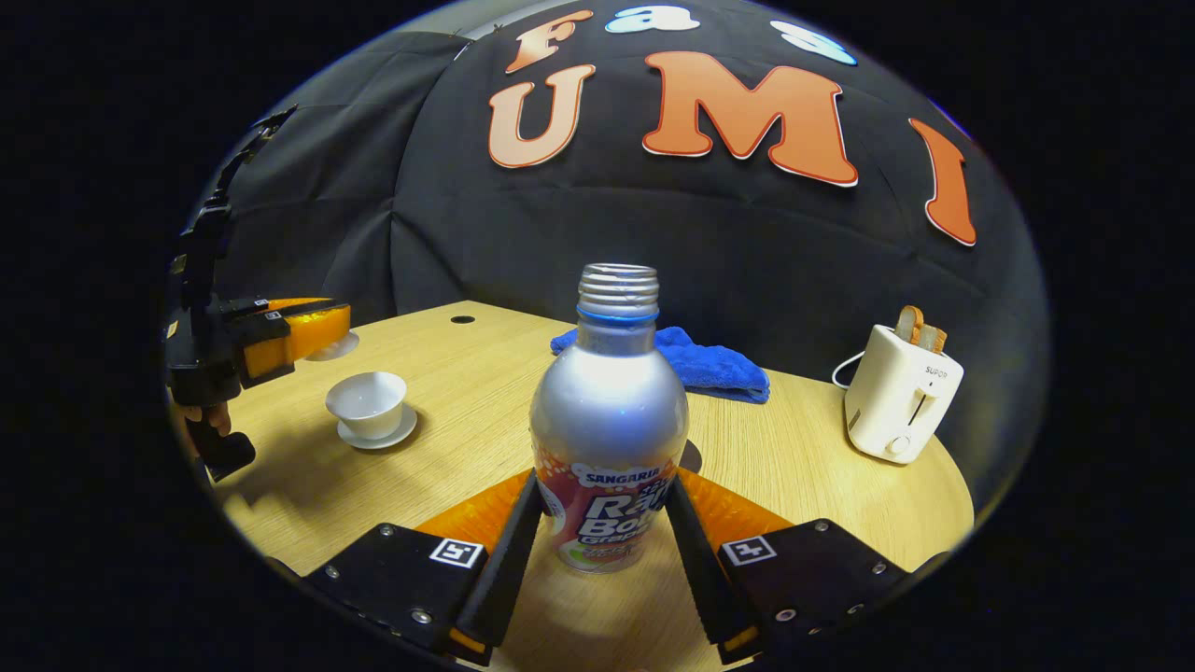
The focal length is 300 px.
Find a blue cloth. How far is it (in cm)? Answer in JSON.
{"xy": [720, 374], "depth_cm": 36.0}
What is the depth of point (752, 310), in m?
0.407
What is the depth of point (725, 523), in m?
0.084
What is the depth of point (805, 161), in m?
0.254
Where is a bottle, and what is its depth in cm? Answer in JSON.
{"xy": [608, 404], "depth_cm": 8.5}
